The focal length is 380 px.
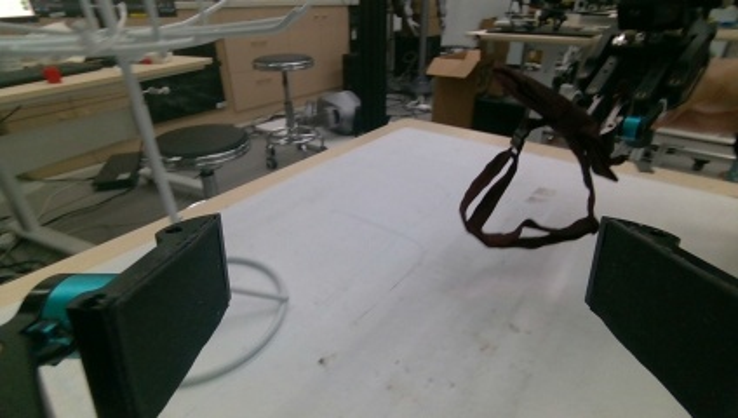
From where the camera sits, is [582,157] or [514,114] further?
[514,114]

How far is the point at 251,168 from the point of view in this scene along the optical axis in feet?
7.02

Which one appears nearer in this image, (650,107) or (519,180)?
(650,107)

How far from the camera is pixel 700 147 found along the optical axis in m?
2.18

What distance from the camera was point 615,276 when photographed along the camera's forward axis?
0.285 ft

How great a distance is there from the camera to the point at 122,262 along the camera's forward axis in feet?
1.17

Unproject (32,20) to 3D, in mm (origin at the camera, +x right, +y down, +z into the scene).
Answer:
(-1155, -648, 1290)

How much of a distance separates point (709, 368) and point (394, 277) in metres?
0.28

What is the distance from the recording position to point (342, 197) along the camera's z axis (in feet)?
1.55

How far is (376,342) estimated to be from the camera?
0.28m

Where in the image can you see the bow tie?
(559, 114)

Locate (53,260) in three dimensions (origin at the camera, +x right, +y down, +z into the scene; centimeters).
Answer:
(-118.0, 19.1, 139.8)

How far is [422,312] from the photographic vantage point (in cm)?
30.2

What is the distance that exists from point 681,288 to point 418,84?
362.6 centimetres

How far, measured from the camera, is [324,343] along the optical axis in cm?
27.6

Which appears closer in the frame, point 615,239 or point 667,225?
point 615,239

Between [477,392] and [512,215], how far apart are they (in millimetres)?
243

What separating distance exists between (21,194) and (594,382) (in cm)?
184.6
